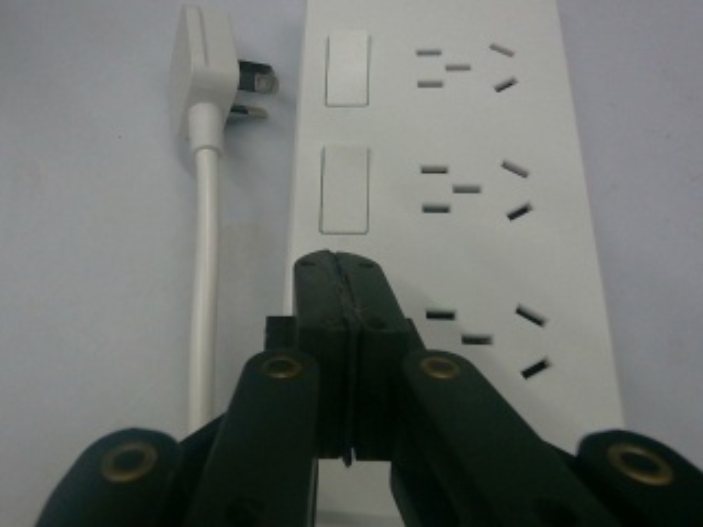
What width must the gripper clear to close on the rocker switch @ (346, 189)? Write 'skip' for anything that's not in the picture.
Approx. 0.5 inches
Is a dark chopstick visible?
No
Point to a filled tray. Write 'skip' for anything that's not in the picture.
skip
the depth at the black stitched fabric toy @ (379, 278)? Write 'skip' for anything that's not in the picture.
skip
